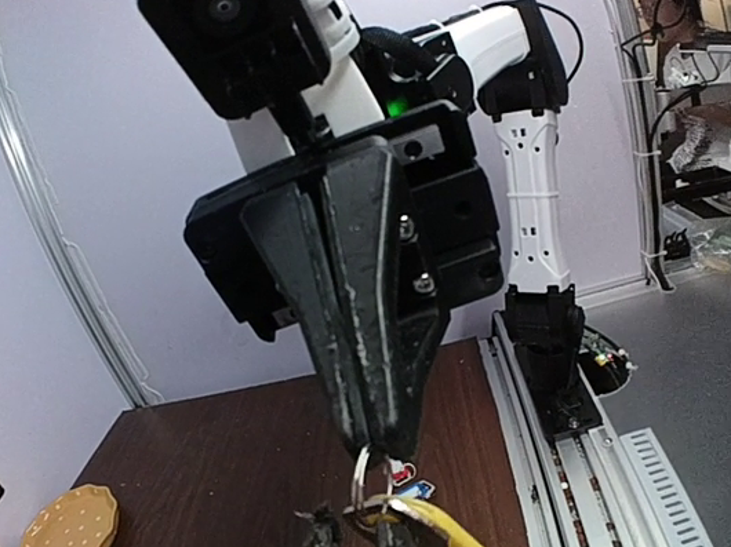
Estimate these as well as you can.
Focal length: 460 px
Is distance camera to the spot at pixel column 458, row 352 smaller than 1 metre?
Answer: Yes.
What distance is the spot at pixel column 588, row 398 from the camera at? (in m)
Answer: Around 0.499 metres.
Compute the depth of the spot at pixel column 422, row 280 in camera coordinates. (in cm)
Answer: Around 14.0 centimetres.
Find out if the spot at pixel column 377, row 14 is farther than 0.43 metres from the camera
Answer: Yes.
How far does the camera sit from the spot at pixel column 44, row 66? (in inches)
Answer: Around 24.8 inches.
